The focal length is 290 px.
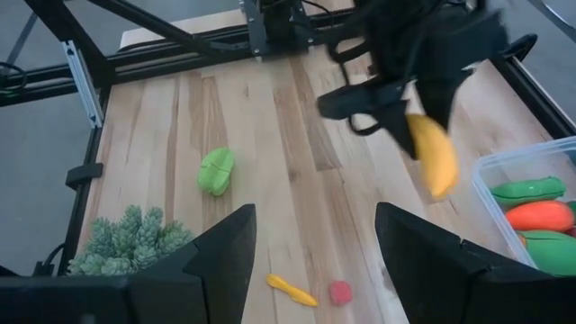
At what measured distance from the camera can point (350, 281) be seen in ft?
1.192

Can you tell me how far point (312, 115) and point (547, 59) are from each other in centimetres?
187.7

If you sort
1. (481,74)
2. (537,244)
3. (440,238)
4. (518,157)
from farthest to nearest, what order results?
(481,74)
(518,157)
(537,244)
(440,238)

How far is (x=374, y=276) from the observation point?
0.363m

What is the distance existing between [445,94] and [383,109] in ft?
0.228

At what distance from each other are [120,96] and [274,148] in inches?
13.51

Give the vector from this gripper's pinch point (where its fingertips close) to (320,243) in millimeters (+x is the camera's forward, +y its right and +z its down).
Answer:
(281, 31, 87)

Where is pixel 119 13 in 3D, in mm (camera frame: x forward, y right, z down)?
(477, -280, -248)

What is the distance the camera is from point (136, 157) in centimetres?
49.3

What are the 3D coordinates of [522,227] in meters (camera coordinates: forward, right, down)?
(0.350, 0.281, 0.076)

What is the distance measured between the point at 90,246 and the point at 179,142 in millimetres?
241

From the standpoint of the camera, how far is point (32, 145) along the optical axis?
53.4cm

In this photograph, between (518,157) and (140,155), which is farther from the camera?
(140,155)

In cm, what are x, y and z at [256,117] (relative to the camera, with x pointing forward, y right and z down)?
(51.3, -5.9, -8.2)

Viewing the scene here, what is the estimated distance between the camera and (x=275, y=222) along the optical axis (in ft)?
1.348

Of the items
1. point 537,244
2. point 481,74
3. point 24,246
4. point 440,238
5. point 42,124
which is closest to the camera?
point 440,238

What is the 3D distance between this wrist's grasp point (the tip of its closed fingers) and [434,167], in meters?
0.208

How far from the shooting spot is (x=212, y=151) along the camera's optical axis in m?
0.443

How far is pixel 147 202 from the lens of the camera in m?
0.446

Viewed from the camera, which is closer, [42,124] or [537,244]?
[537,244]

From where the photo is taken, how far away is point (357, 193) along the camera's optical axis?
1.387 ft

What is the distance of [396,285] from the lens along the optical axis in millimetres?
90

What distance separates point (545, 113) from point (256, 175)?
458 mm

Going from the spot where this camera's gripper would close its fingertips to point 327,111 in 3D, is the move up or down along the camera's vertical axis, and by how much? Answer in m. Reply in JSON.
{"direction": "up", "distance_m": 0.067}

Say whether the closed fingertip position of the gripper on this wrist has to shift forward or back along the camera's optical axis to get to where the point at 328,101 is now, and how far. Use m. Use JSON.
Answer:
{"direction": "forward", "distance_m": 0.150}

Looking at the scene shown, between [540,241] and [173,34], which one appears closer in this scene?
[540,241]

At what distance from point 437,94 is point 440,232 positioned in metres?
0.248
